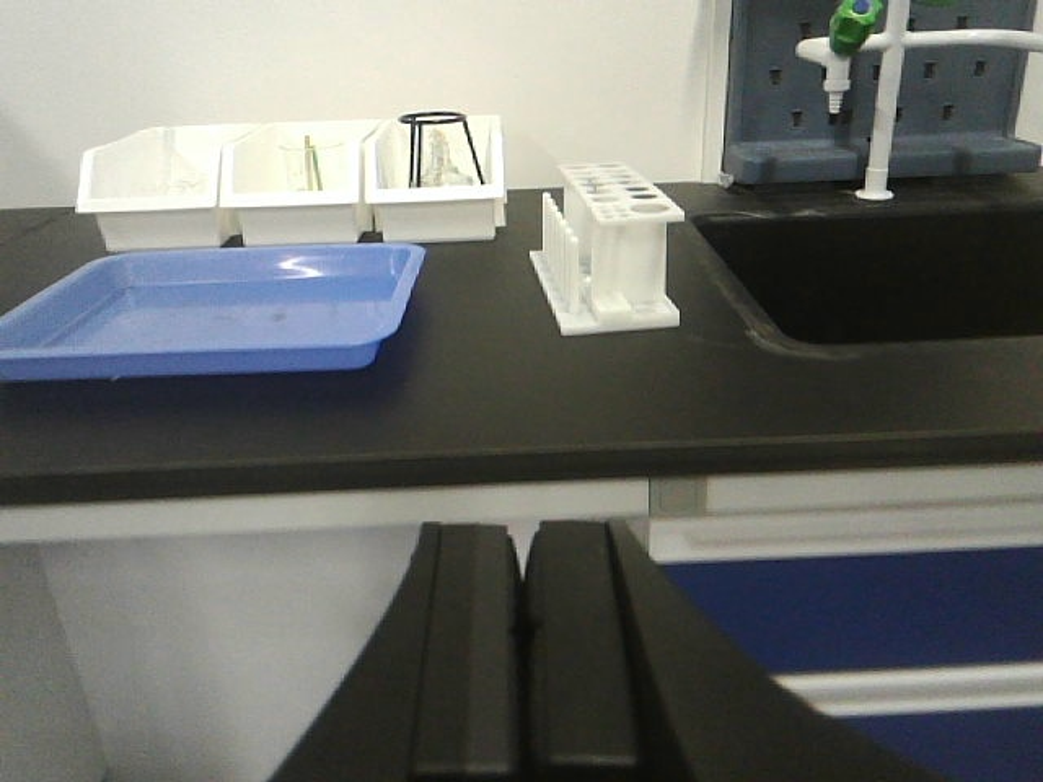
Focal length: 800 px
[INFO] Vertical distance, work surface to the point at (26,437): 0.0 in.
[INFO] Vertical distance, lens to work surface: 10.2 in.
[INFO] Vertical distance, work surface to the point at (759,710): 7.8 in.
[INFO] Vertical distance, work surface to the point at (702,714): 7.8 in.
